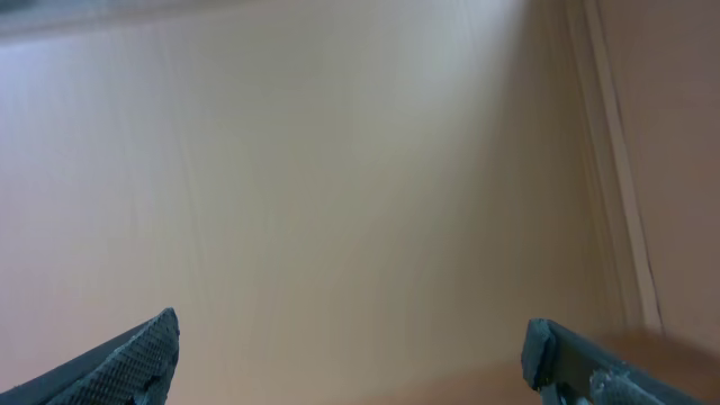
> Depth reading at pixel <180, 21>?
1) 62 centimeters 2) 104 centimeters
1) 62 centimeters
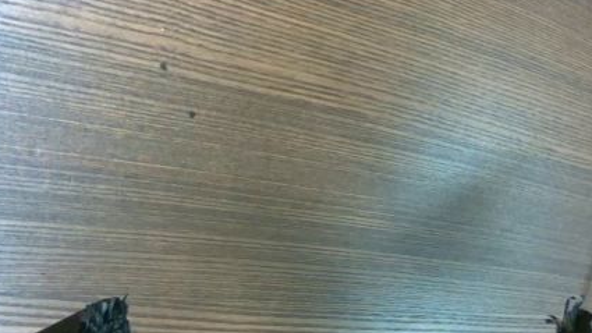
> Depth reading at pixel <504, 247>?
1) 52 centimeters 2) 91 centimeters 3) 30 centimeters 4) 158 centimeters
3) 30 centimeters
